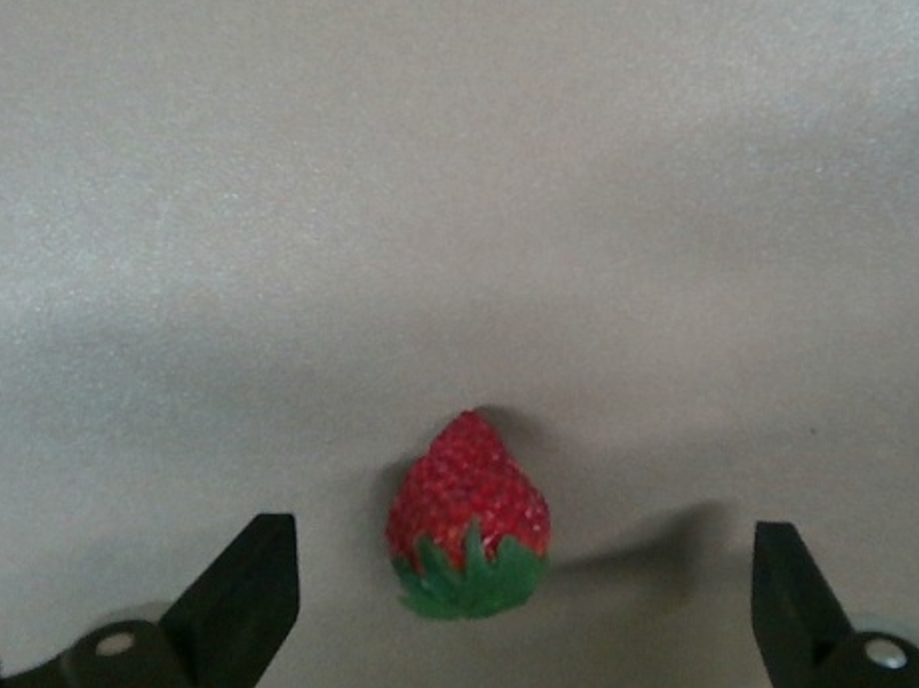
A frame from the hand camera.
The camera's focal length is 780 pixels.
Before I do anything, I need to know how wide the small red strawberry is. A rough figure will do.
roughly 3 cm

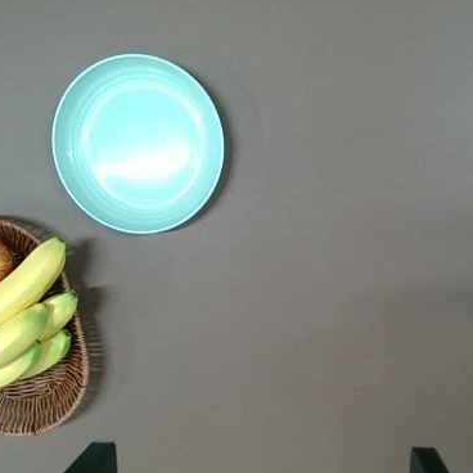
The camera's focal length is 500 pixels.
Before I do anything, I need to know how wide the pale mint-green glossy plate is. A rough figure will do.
roughly 20 cm

